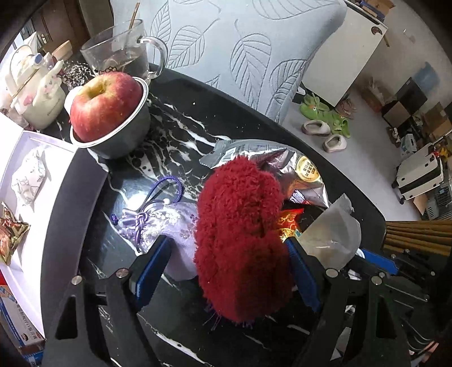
What does the red fluffy plush measure across? Use centimetres. Tell me briefly. Close to 4.8 cm.
Is it the lilac drawstring sachet or the red fluffy plush that's farther from the camera? Answer in a sentence. I'd go with the lilac drawstring sachet.
